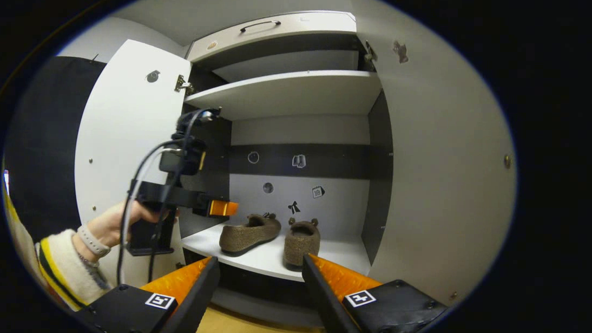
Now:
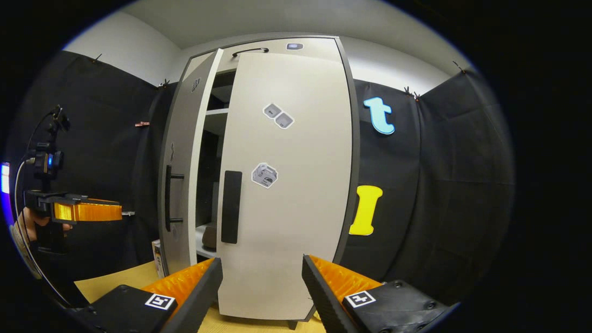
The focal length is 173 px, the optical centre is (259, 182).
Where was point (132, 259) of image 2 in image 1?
hidden
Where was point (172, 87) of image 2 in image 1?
hidden
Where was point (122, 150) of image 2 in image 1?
hidden
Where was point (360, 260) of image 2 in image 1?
hidden
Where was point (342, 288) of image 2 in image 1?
on the gripper
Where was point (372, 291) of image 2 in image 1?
on the gripper
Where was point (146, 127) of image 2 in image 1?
hidden
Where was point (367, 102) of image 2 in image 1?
hidden
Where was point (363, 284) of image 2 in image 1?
on the gripper
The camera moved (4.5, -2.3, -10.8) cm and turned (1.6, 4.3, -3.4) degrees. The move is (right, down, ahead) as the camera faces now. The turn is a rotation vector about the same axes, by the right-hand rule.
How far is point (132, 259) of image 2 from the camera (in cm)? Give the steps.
In image 1: hidden, so can't triangulate
Estimated depth ≈ 89.6 cm
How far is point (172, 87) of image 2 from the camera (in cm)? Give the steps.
In image 1: hidden, so can't triangulate
Estimated depth ≈ 100.8 cm
